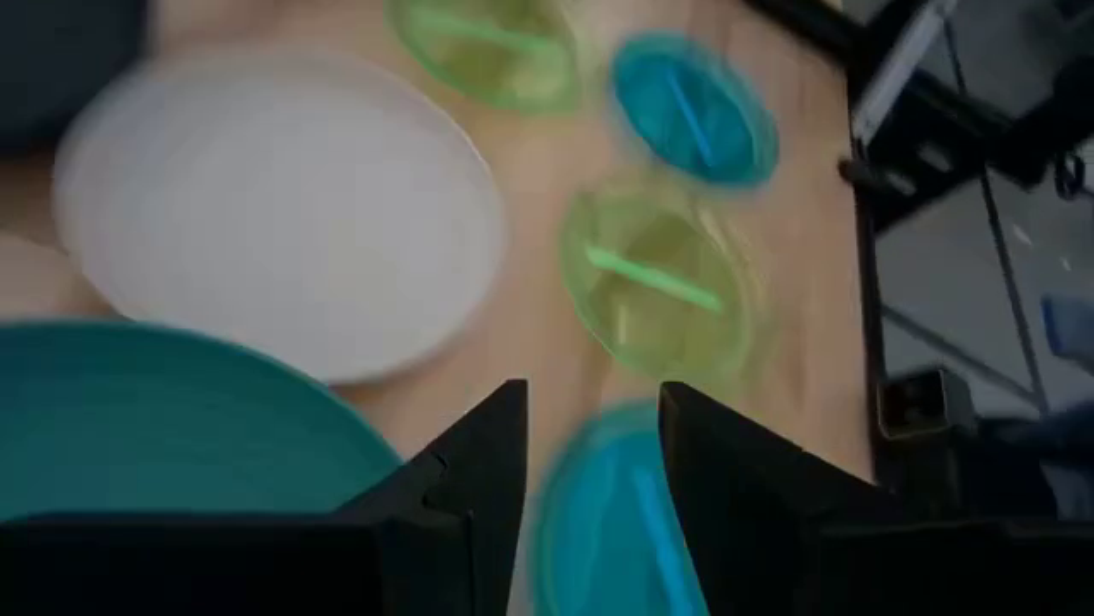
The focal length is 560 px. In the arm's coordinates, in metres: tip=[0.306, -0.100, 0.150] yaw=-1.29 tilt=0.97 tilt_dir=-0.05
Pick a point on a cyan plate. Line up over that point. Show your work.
Cyan plate: pixel (624, 512)
Spot straight below the gripper: (418, 532)
Error right in the picture ≈ 0.100 m
Error up in the picture ≈ 0.016 m
Picture right, in the arm's axes = (cos(yaw), sin(yaw)) = (cos(-1.29), sin(-1.29)) = (0.277, -0.961)
Picture up, in the arm's axes = (-sin(yaw), cos(yaw)) = (0.961, 0.277)
Move = error right × picture right + error up × picture up = 0.100 × (0.277, -0.961) + 0.016 × (0.961, 0.277) = (0.043, -0.092) m
Goal = tip + move = (0.306, -0.100) + (0.043, -0.092) = (0.349, -0.192) m
Distance to move = √(0.043² + (-0.092)²) = 0.102 m
Lined up already (within 0.02 m)? 0.102 ≥ 0.02, so no
